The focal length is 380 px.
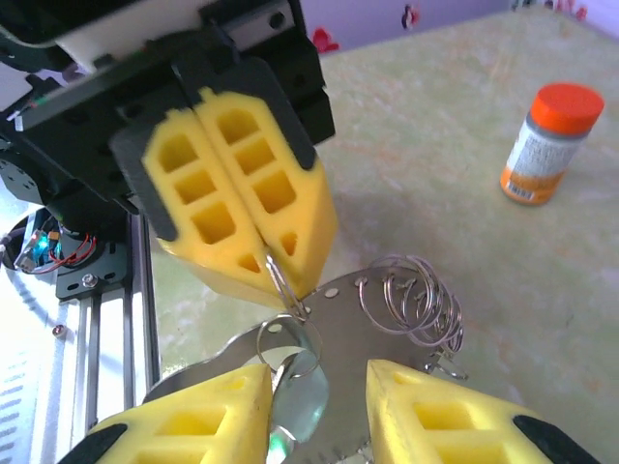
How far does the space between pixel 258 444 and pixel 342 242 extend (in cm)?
30.4

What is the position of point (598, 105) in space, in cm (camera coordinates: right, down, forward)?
(23.3, -10.3, 30.3)

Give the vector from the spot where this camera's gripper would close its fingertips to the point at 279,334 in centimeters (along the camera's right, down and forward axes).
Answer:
(-1.2, -0.4, 2.5)

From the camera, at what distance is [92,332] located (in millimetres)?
338

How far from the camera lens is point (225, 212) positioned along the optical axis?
10.7 centimetres

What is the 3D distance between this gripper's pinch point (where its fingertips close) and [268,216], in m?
0.045

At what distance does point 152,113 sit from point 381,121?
41.6 centimetres

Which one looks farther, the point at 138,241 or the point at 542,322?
the point at 138,241

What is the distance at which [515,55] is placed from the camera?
56.1 cm

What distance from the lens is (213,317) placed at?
0.336 metres

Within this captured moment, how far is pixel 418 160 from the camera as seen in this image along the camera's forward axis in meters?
0.438

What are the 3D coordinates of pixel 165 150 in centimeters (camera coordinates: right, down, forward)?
(-4.2, -2.4, 10.7)

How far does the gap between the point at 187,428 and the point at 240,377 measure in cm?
1.5

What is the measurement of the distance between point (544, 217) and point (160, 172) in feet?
1.263

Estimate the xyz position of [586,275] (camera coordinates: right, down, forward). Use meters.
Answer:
(0.245, 0.038, 0.333)

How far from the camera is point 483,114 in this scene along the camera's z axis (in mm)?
481

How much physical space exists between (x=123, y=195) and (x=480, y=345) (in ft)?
0.925

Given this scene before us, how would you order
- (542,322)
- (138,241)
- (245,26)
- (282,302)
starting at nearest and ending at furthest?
(282,302) → (245,26) → (542,322) → (138,241)

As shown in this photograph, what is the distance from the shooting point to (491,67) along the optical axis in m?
0.546

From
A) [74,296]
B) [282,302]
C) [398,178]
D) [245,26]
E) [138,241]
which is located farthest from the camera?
[398,178]

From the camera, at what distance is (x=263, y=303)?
0.368 feet

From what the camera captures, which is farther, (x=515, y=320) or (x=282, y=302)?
(x=515, y=320)

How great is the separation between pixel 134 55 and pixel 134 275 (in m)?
0.300

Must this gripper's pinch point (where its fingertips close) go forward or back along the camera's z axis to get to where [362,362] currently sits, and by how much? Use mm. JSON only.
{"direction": "forward", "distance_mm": 26}

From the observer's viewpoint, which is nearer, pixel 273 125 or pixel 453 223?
pixel 273 125

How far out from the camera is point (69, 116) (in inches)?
4.46

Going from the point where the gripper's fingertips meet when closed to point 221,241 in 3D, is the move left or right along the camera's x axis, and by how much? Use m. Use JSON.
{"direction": "left", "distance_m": 0.027}
